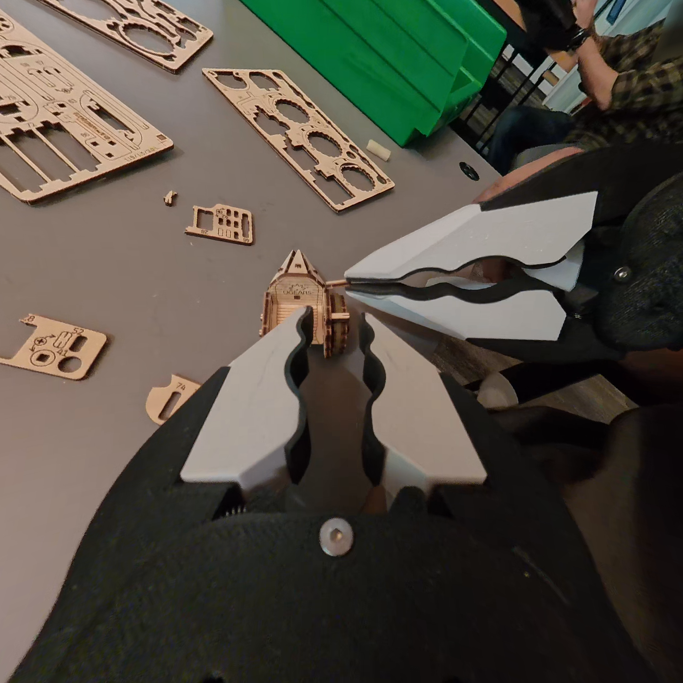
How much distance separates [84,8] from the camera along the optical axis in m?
0.209

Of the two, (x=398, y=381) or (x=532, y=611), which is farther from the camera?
(x=398, y=381)

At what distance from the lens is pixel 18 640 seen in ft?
0.283

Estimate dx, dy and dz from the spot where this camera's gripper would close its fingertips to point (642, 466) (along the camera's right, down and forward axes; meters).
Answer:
(0.169, 0.085, 0.008)

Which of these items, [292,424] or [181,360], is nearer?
[292,424]

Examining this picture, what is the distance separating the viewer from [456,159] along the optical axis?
385 mm

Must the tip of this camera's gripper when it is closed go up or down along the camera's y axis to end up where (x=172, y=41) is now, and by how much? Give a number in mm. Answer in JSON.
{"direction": "up", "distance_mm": 230}

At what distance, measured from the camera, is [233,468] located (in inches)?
2.56

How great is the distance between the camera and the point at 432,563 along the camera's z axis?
0.155 feet

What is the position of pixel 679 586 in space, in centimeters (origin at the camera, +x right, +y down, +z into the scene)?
(14.1, 10.2, 11.9)

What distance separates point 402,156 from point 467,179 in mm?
106

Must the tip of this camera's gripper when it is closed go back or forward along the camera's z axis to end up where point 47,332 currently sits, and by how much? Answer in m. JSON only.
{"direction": "back", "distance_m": 0.034}

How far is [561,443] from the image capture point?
210 millimetres

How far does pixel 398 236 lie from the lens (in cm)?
25.7

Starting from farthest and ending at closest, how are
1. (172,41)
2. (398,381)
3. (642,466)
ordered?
(172,41), (642,466), (398,381)

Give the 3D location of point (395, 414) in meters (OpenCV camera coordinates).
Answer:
(0.015, 0.020, 0.079)

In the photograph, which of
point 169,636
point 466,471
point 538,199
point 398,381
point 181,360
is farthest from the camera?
point 181,360

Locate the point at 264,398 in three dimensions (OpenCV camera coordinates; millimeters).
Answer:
(-22, 17, 83)

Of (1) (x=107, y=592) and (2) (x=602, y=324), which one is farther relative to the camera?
(2) (x=602, y=324)

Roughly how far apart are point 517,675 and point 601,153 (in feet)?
0.477

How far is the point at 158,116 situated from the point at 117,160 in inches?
2.43

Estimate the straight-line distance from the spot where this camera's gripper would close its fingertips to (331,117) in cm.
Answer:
25.7

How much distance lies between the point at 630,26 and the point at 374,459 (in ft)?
19.850

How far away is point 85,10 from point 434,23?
272 mm

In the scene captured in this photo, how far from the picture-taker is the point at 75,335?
4.80 inches

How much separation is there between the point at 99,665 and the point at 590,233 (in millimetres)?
177

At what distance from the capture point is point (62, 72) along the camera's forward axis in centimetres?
17.2
